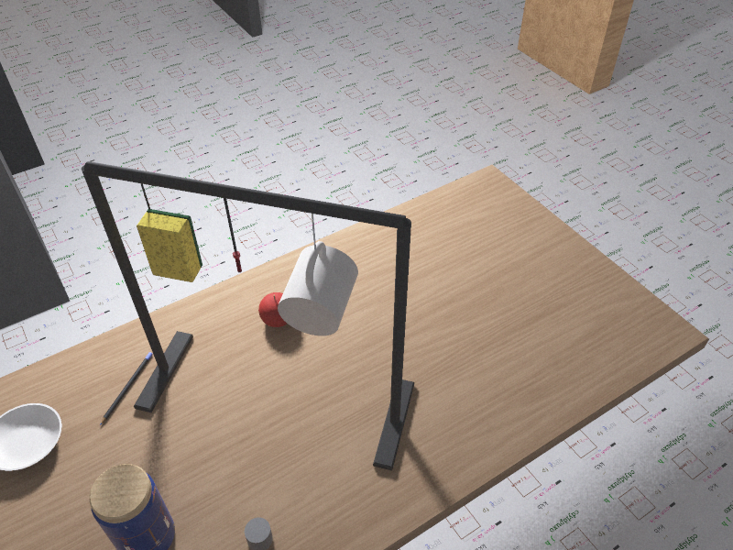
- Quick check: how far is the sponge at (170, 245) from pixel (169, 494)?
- Roughly 39.6 centimeters in a straight line.
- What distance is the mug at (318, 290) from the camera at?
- 84.7 centimeters from the camera.
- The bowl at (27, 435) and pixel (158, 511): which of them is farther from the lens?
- The bowl at (27, 435), I'd say.
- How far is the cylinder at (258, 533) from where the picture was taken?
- The camera is 93.3 centimeters from the cylinder at (258, 533).
